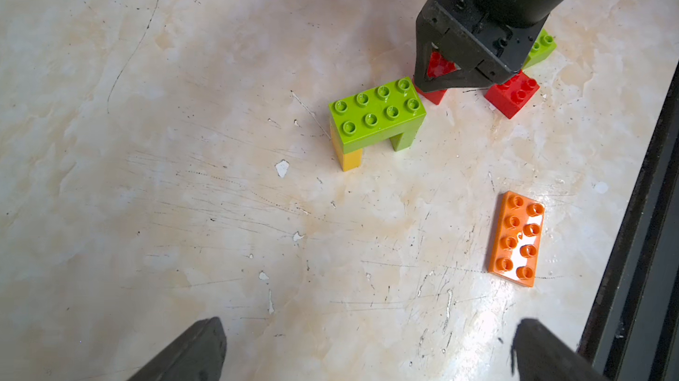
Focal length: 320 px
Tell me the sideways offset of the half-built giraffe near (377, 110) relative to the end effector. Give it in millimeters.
11 millimeters right
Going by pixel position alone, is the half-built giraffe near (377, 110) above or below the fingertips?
Above
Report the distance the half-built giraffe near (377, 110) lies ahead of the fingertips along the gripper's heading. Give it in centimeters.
About 14.9 centimeters
